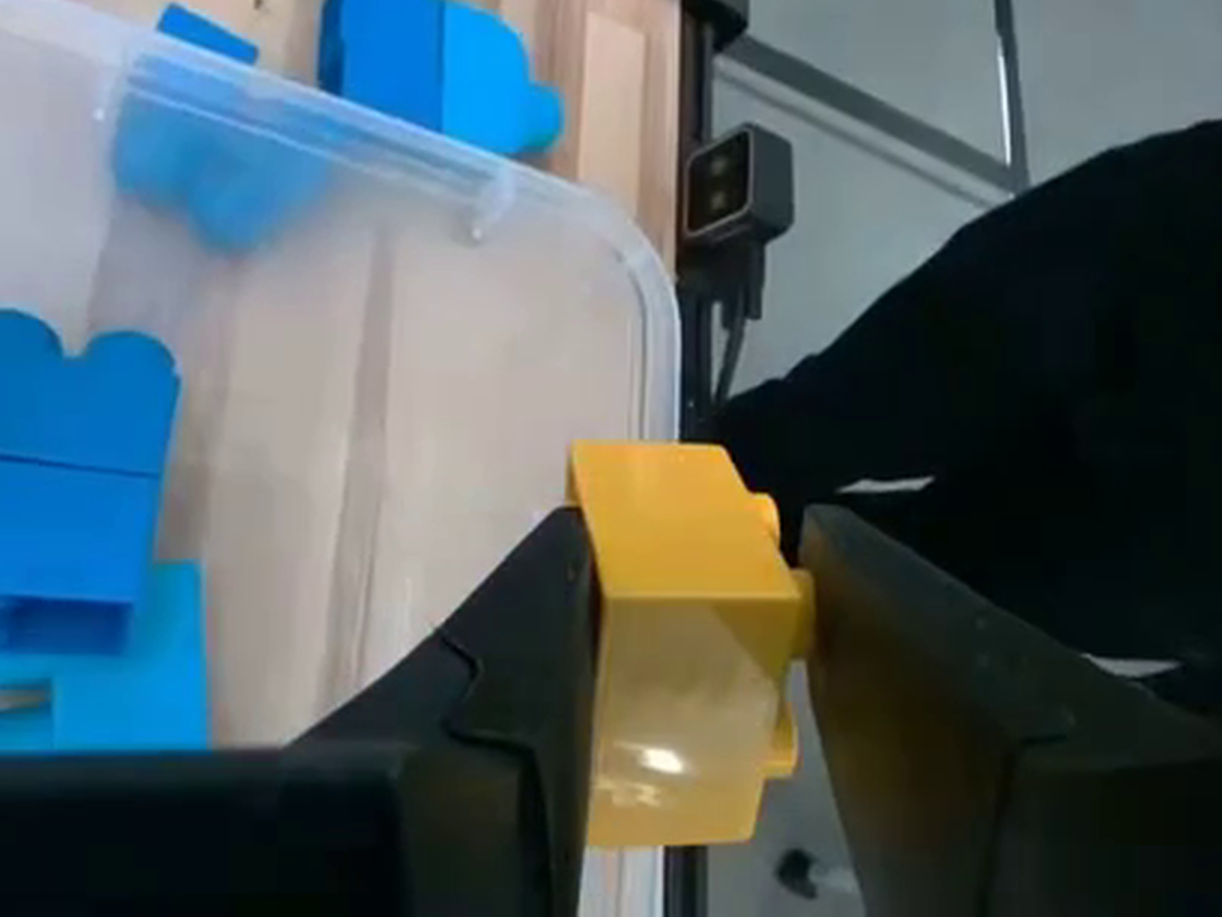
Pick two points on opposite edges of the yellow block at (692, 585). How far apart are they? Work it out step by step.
Real size ≈ 4.3 cm
Opposite edges: (684, 446), (708, 843)
Apparent size = √((708 - 684)² + (843 - 446)²) = 398 px
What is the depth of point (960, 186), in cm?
198.8
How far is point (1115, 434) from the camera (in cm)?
60.7
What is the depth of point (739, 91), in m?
1.71
